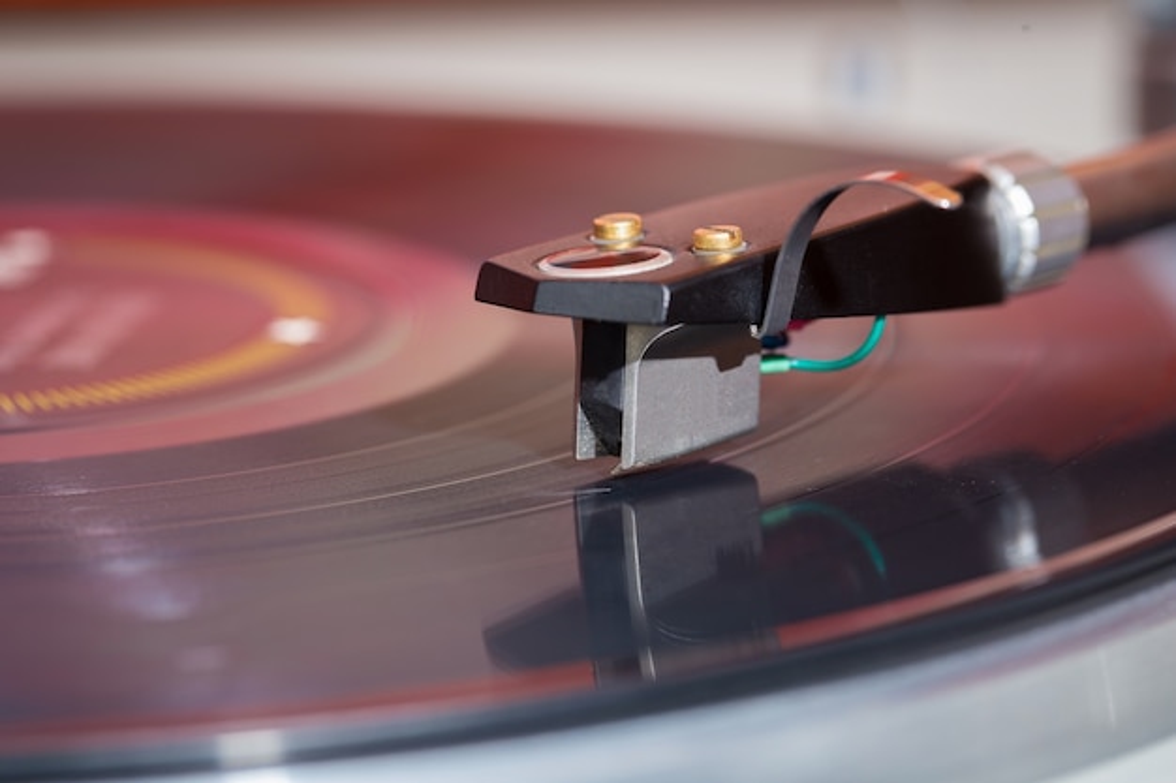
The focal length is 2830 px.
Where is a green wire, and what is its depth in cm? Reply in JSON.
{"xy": [823, 363], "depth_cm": 32.4}
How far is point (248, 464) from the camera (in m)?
0.316
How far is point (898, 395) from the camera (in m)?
0.337
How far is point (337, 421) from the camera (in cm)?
33.5
